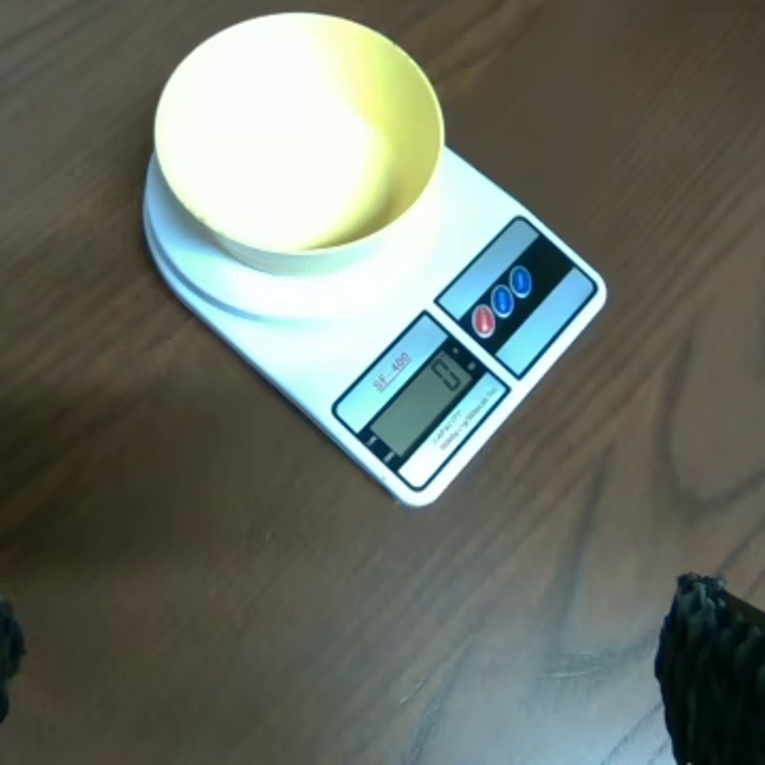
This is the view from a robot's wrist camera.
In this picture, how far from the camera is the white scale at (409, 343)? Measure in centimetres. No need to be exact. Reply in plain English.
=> The z-distance from the camera to the white scale is 32 centimeters.
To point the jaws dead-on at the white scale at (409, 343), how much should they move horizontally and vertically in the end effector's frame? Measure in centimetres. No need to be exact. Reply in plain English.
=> The alignment correction needed for the white scale at (409, 343) in the gripper's frame is 3 centimeters right and 5 centimeters down.
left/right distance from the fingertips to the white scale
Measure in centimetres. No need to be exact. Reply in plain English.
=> To be in line with the white scale, the fingertips should slide 3 centimeters right.
